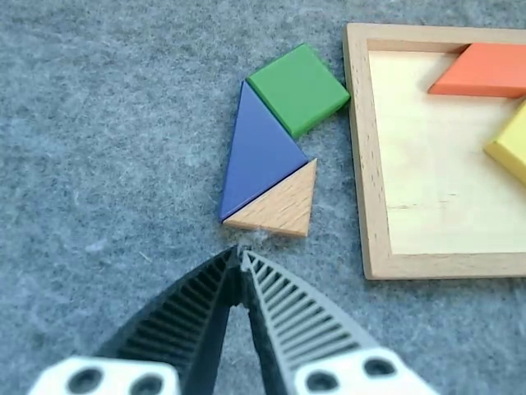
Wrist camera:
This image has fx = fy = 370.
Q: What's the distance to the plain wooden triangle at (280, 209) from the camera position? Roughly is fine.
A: 15 centimeters
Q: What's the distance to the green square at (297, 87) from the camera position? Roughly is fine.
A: 16 centimeters
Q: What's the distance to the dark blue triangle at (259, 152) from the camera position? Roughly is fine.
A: 15 centimeters
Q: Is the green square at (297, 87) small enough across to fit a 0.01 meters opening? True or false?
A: false
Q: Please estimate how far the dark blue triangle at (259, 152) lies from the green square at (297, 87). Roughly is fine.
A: 3 centimeters
